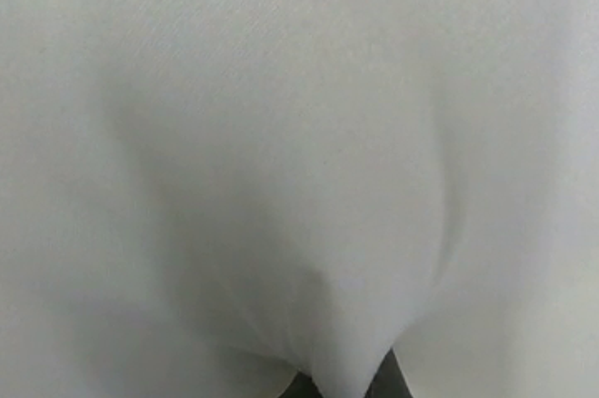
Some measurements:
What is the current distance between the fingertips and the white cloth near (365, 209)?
3.4 cm
